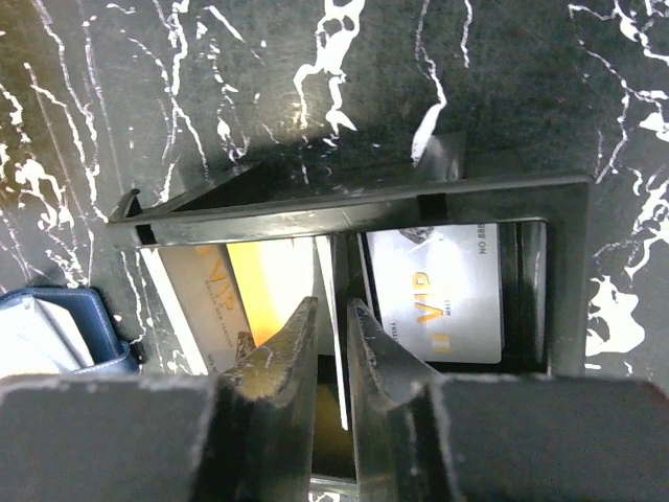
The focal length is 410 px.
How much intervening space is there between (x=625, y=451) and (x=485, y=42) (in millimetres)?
151

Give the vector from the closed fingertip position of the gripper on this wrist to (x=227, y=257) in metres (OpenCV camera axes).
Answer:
(-0.052, -0.018, 0.050)

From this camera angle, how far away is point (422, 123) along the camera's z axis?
6.49 inches

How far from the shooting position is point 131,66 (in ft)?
0.627

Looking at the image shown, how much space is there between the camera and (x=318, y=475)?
163 mm

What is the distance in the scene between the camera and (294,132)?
182 mm

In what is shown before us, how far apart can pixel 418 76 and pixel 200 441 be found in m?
0.153

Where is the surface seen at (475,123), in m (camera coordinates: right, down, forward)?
(0.053, -0.051, 0.159)

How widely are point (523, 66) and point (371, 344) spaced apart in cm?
11.7

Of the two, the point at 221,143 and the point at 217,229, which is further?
the point at 221,143

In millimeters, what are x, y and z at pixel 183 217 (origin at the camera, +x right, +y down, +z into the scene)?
(-45, -11, 119)

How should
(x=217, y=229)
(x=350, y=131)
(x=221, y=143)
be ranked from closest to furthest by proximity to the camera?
(x=217, y=229) < (x=350, y=131) < (x=221, y=143)

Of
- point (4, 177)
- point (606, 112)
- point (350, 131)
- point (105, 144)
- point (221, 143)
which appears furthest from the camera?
point (4, 177)

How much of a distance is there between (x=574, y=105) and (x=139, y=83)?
0.618ft

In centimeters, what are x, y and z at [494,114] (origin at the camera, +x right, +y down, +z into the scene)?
(6.0, -5.4, 15.6)

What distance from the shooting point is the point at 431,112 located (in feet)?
0.532

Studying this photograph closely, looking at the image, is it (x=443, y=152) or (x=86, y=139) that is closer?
(x=443, y=152)

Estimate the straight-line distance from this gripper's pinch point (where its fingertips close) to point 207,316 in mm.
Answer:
67

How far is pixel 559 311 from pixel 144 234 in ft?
0.396

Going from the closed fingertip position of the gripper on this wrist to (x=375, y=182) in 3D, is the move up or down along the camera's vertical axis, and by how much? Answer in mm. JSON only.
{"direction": "up", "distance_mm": 49}

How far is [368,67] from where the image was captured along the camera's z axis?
161 mm

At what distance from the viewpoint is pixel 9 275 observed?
290 mm

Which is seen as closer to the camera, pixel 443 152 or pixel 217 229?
pixel 217 229

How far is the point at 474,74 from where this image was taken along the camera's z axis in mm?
152

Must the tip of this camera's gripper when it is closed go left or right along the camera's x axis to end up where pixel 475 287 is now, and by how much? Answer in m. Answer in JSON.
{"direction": "right", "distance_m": 0.057}

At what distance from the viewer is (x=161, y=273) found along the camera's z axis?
163mm
